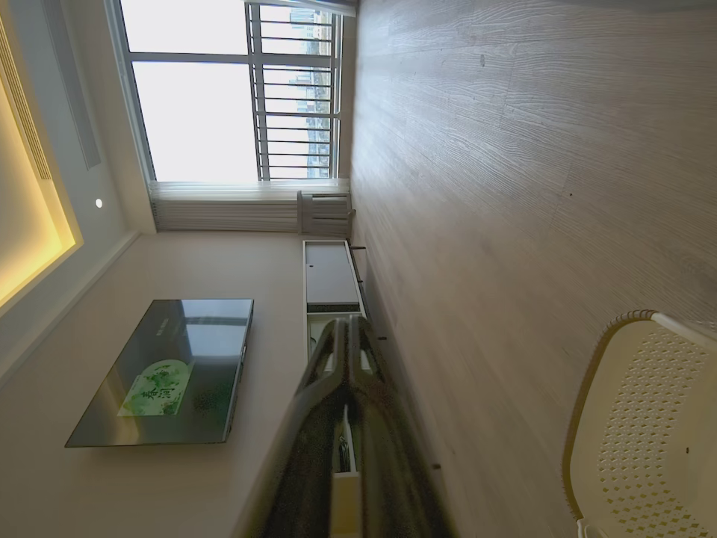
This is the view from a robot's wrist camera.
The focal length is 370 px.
Operator: Is pixel (53, 344) nearer to the camera than pixel (58, 275), or the other way round?
Robot: pixel (53, 344)
Operator: Pixel (474, 313) — depth, in m?
Robot: 1.11 m
Operator: How far do you reckon pixel (58, 275) is from pixel (579, 259), in m?
Robot: 3.52 m
Operator: I need to know: is pixel (579, 259) over 1 m from the camera? True or false?
Robot: false
Operator: Not the pixel distance, the real one: how far is pixel (267, 78) from pixel (478, 243), in m?
Robot: 3.44 m
Operator: farther from camera: pixel (478, 243) or pixel (269, 28)?
Robot: pixel (269, 28)
Operator: Is pixel (267, 78) out past 1.8 m from the camera? True or false?
Robot: true
